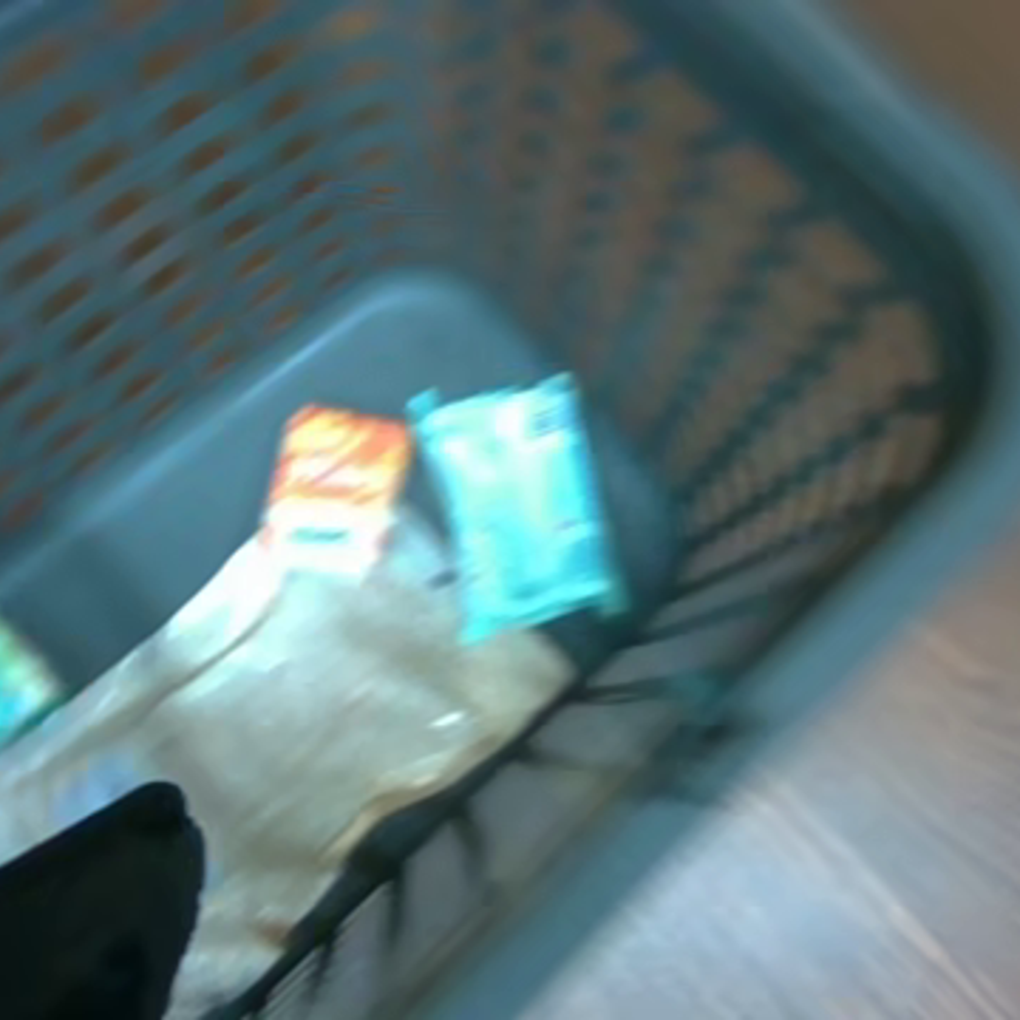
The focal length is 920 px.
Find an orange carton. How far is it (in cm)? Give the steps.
Pixel: (344, 457)
Edges: (273, 478), (391, 507)
Size in pixels = √((391 - 273)² + (507 - 478)²) = 122 px
Physical size ≈ 5.8 cm
Depth = focal length × physical size / size in pixels = 920 × 5.8 / 122 = 43.7 cm
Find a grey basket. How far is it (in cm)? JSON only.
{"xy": [86, 228], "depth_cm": 32.9}
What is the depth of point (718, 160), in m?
0.294
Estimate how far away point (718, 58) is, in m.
0.267
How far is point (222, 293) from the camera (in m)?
0.407
